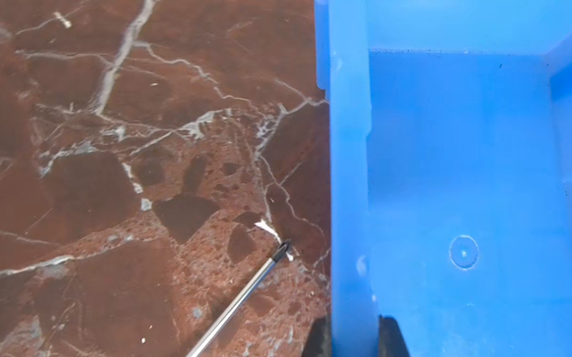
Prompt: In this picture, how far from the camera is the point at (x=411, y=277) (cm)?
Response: 18.4 centimetres

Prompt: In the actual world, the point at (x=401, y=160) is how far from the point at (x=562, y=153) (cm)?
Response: 9.2 centimetres

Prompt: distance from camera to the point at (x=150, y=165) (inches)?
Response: 8.4 inches

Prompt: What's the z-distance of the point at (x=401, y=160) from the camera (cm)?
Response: 18.9 centimetres

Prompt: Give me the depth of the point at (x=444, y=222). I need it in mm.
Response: 184 millimetres

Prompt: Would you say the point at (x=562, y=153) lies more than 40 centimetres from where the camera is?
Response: No

